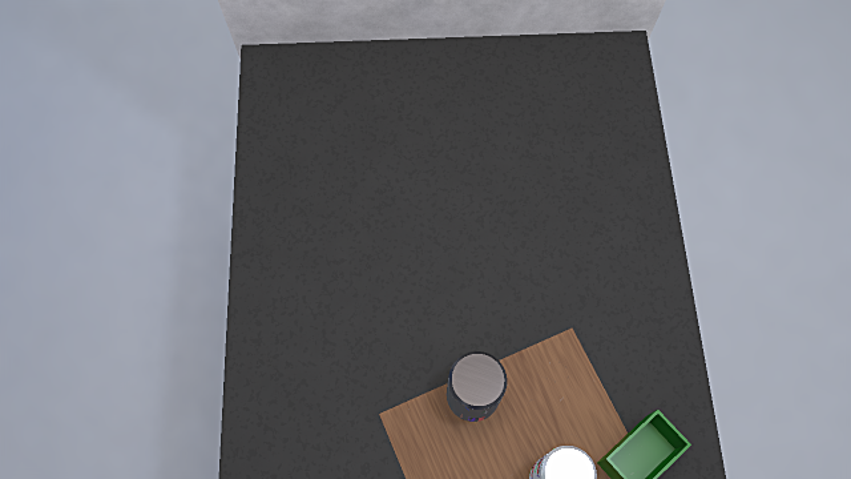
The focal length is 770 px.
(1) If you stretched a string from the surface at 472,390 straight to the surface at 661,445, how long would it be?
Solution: 287 millimetres.
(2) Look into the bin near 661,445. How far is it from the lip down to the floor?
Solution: 53 millimetres.
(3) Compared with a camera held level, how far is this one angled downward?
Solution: 69°.
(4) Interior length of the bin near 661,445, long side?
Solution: 89 millimetres.
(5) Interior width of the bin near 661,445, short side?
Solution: 52 millimetres.
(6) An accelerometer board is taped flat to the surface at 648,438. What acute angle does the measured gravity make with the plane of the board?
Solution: 90°.
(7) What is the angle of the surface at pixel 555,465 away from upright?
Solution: 89°.
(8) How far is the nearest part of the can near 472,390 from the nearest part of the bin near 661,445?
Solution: 151 millimetres.
